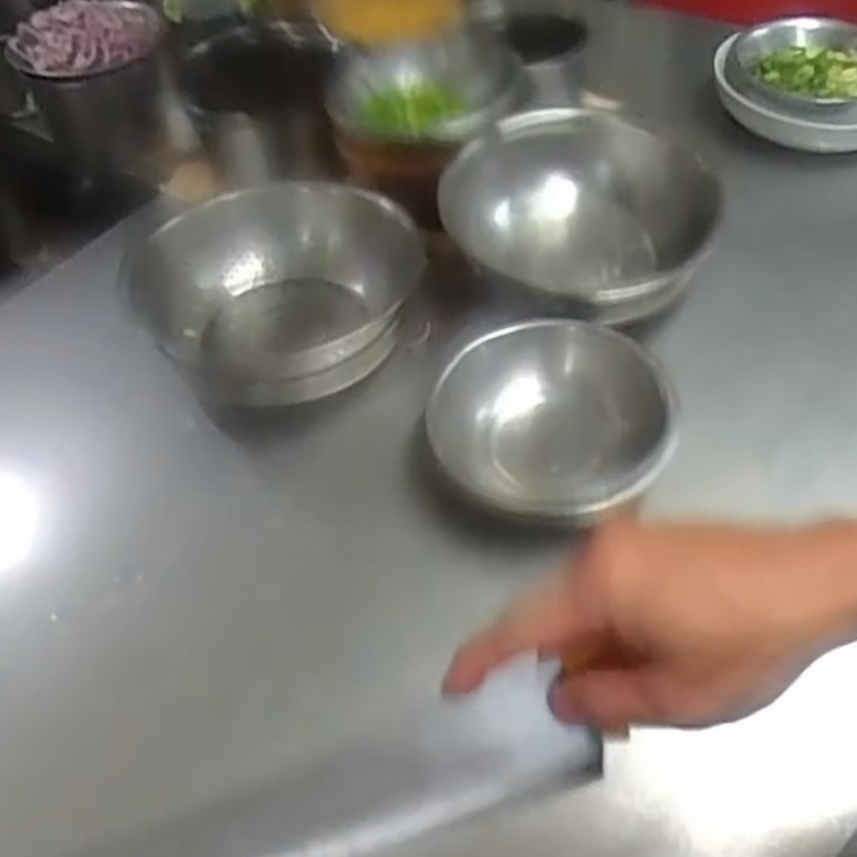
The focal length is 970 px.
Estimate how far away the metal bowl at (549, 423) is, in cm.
69.4
